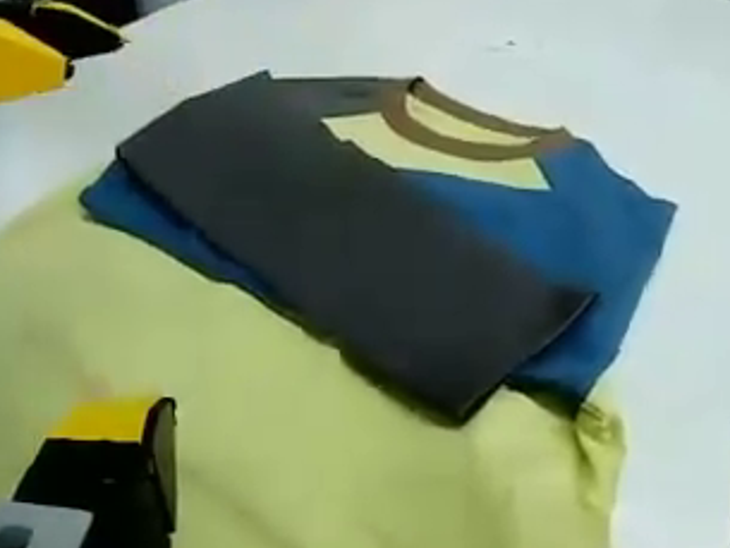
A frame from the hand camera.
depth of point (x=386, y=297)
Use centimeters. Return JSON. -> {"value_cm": 22.0}
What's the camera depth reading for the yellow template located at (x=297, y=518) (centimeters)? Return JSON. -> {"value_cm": 16.1}
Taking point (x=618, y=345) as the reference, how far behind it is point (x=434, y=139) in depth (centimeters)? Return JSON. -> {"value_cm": 12.7}
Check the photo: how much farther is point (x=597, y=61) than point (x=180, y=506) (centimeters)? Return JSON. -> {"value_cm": 25.3}
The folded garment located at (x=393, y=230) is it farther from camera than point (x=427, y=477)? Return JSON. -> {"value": true}
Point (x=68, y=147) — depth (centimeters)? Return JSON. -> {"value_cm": 34.4}
